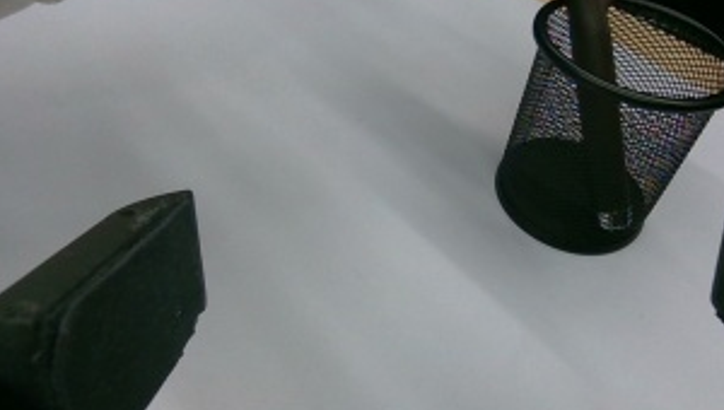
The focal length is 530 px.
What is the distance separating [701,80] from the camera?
218 millimetres

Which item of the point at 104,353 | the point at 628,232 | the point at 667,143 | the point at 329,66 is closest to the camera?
the point at 104,353

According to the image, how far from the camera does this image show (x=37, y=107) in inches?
12.38

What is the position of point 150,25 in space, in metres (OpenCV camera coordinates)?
(-0.148, -0.127, 0.376)

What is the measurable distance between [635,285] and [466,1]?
0.921ft

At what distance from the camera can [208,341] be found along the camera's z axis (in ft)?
0.733

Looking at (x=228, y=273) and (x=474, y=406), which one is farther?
(x=228, y=273)

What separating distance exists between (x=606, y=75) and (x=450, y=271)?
0.379ft

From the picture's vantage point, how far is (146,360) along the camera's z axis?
0.073 metres

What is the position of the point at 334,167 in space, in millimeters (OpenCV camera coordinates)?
(-14, -21, 292)

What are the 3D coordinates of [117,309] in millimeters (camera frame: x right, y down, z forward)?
(-29, 12, 66)

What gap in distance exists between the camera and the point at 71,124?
30.6 centimetres

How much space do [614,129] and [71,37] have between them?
345 mm

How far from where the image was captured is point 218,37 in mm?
370

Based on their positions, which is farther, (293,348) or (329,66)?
(329,66)

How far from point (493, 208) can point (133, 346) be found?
0.228 metres

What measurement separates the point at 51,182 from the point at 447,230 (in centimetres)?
20.1

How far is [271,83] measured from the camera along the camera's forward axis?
1.114 ft

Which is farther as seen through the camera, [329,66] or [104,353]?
[329,66]

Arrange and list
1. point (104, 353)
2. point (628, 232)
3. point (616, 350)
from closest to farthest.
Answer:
point (104, 353), point (616, 350), point (628, 232)

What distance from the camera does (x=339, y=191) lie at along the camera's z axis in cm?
27.9

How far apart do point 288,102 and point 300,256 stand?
11.7cm

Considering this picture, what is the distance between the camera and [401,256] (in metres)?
0.253
